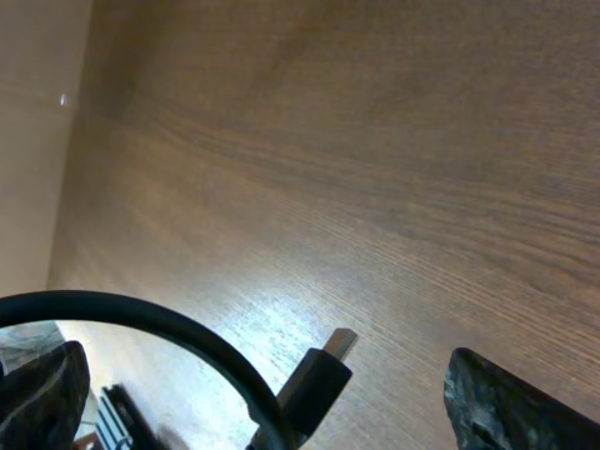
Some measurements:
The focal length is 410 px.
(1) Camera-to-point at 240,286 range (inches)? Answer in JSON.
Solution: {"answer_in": 14.0}
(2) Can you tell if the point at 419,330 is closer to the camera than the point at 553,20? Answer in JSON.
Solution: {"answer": false}
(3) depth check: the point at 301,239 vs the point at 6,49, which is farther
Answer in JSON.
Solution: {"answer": "point at 6,49"}
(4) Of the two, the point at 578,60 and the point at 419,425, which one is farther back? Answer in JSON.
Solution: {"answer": "point at 419,425"}
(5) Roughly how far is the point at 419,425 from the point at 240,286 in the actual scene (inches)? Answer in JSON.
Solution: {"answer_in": 7.0}
